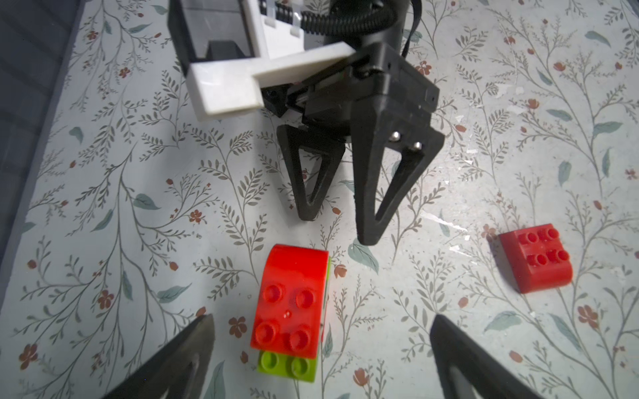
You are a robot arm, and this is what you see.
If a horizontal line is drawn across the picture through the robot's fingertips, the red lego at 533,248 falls above it.
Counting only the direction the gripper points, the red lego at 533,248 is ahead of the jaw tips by 0.080 m.
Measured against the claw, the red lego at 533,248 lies right.
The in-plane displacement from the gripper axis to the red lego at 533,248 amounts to 0.172 m right and 0.025 m down.
